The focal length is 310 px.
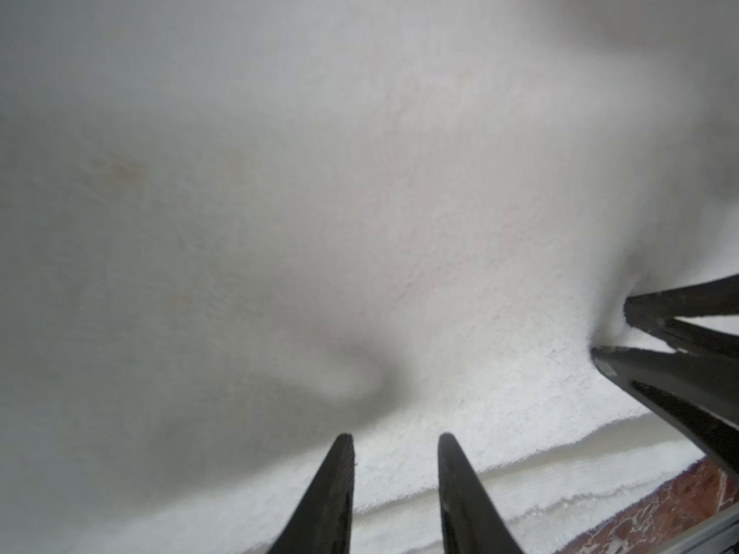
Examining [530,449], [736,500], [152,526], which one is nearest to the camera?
[152,526]

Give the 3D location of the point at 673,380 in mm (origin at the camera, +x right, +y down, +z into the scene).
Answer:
(97, 31, 90)

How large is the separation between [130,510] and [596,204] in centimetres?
17.3

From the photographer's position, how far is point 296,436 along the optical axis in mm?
106

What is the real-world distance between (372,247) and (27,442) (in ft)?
0.331

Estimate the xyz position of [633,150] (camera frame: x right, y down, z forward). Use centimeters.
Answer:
(9.0, -4.0, 9.8)

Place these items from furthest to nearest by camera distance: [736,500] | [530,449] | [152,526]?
1. [736,500]
2. [530,449]
3. [152,526]

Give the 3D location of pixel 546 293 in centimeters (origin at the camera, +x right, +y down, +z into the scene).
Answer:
(6.5, 0.6, 10.9)

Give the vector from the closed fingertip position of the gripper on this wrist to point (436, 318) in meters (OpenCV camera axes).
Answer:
(0.015, -0.037, 0.010)

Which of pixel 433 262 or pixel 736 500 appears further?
pixel 736 500

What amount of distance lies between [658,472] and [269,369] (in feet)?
0.782

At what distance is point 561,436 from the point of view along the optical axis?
13.9 centimetres

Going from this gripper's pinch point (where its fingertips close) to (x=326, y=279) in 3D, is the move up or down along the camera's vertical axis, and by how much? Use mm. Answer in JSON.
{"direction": "up", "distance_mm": 50}

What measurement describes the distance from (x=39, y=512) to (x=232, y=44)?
0.410ft

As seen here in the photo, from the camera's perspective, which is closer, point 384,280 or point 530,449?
point 384,280

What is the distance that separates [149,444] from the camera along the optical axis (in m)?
0.095

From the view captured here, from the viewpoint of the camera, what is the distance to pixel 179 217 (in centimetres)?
8.2

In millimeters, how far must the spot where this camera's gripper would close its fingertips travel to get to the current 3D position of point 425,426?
28

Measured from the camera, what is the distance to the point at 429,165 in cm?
8.7

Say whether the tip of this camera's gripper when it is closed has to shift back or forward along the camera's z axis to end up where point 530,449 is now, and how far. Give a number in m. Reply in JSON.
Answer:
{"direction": "forward", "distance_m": 0.042}

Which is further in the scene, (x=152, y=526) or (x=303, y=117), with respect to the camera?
(x=152, y=526)

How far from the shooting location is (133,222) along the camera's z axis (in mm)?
80

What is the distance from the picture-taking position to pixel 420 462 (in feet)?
0.402

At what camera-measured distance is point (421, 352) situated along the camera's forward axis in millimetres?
108

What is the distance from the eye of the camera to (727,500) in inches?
8.38

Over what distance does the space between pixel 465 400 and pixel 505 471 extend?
0.157 ft
